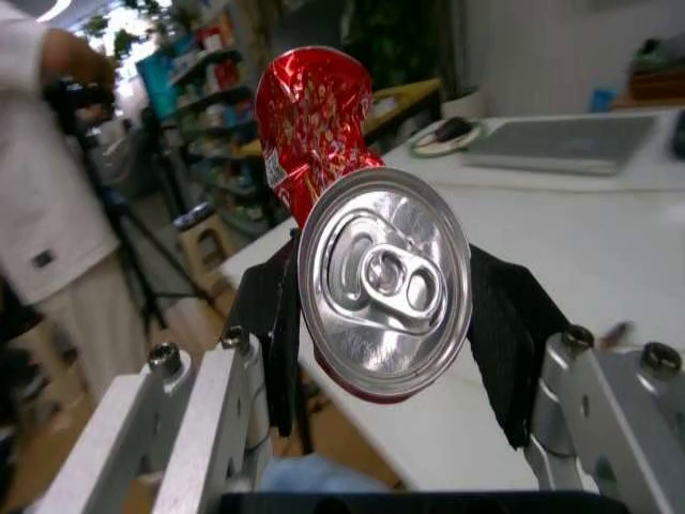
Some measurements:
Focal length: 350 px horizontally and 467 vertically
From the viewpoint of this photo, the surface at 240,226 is 3.44 metres away.
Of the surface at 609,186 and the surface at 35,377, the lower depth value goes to the surface at 609,186.
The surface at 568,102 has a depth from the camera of 2.32 metres.
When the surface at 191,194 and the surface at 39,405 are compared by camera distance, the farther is the surface at 191,194.
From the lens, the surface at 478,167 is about 0.78 metres away.
